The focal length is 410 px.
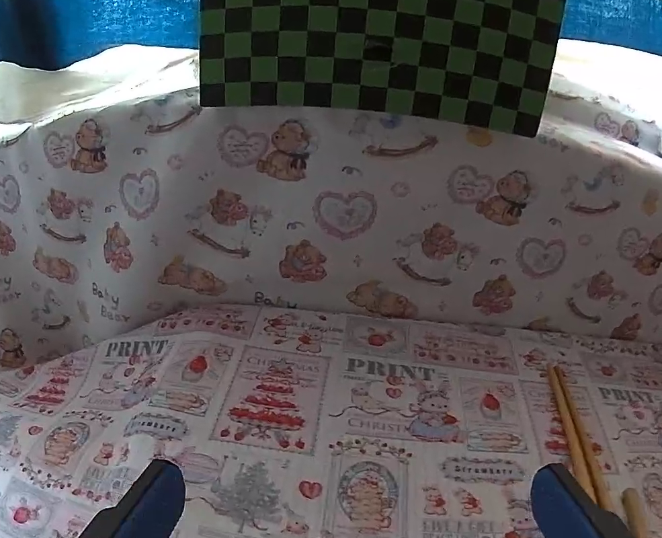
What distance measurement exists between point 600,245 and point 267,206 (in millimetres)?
223

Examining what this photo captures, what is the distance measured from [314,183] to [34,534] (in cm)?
24.4

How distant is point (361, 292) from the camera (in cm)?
27.5

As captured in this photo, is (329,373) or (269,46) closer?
(269,46)

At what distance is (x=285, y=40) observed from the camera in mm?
176

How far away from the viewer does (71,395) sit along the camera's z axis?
9.30 inches

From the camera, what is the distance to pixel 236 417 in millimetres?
203

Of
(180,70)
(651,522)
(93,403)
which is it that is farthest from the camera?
(180,70)

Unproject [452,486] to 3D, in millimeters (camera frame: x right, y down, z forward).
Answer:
(58, 102, 171)

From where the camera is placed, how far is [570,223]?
0.237 m

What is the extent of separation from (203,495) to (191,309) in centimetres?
14.7

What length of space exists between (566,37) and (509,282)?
22.6 cm

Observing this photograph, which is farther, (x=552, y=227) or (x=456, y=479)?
(x=552, y=227)

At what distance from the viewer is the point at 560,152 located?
213 mm

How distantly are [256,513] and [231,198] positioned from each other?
0.574ft

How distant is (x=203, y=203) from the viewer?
0.245m

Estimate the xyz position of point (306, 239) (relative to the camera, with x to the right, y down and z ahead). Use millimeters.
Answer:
(-15, -18, 256)

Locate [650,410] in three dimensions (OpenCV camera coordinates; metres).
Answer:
(0.226, 0.089, 0.214)

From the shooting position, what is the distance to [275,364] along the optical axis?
24.0 centimetres

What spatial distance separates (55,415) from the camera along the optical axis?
20.9 cm

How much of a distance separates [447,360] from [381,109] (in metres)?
0.157

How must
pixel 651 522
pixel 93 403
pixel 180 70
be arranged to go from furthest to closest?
1. pixel 180 70
2. pixel 93 403
3. pixel 651 522

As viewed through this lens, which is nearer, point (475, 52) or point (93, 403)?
point (475, 52)
